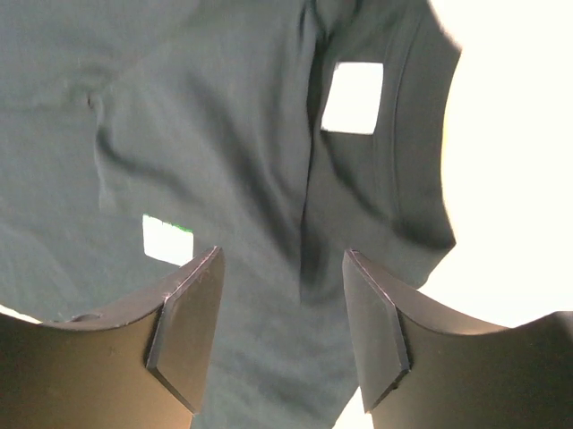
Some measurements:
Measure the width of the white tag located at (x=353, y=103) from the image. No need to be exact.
3 centimetres

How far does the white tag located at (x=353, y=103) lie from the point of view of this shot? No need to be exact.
19 centimetres

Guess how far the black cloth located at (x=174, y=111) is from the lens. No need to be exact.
24 centimetres

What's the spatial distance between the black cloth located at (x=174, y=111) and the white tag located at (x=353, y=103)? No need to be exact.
12 centimetres

